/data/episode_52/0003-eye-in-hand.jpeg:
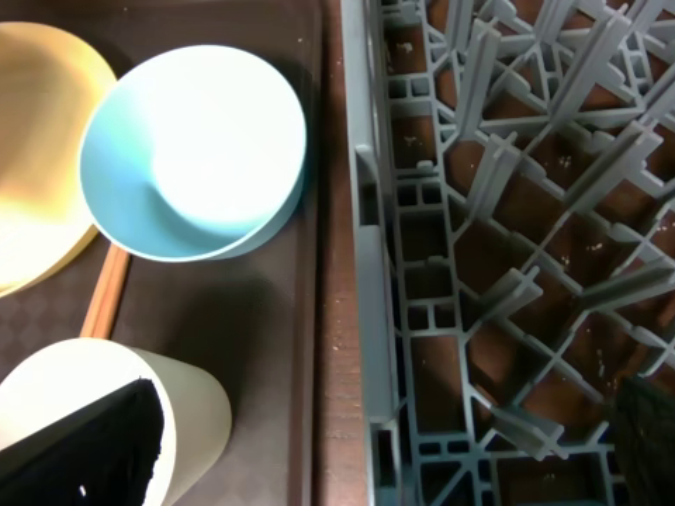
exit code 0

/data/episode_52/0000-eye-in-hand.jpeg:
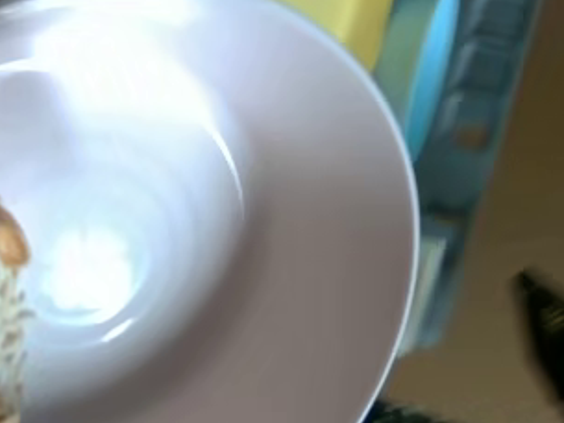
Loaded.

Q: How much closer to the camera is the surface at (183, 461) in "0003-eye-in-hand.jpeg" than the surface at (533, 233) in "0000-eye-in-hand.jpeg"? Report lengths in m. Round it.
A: 0.80 m
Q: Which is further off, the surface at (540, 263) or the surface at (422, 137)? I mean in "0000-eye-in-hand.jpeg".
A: the surface at (540, 263)
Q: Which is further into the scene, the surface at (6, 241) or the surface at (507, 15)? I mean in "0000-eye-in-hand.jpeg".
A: the surface at (507, 15)
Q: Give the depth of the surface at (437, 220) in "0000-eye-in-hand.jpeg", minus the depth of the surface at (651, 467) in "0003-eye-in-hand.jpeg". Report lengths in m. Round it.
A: 0.39 m
